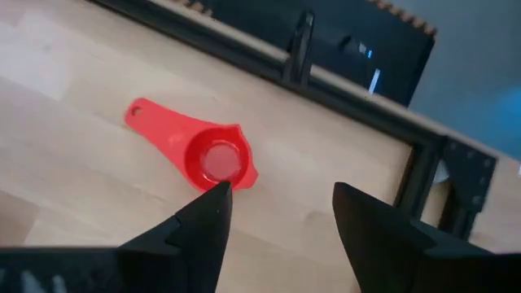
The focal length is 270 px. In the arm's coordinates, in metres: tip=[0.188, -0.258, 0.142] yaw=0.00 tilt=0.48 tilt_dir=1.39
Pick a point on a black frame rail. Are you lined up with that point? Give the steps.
Black frame rail: pixel (470, 165)
Going straight down, the gripper lands at: (258, 182)
Error right in the image ≈ 0.197 m
Error up in the image ≈ 0.015 m
Image right, in the arm's axes = (cos(yaw), sin(yaw)) = (cos(0.00), sin(0.00)) = (1.000, 0.000)
Image up, in the arm's axes = (-sin(yaw), cos(yaw)) = (0.000, 1.000)
Move = error right × image right + error up × image up = 0.197 × (1.000, 0.000) + 0.015 × (0.000, 1.000) = (0.197, 0.015) m
New position = tip + move = (0.188, -0.258) + (0.197, 0.015) = (0.385, -0.243) m
Distance to move = √(0.197² + 0.015²) = 0.198 m
Lined up (within 0.02 m)? 0.198 ≥ 0.02, so no
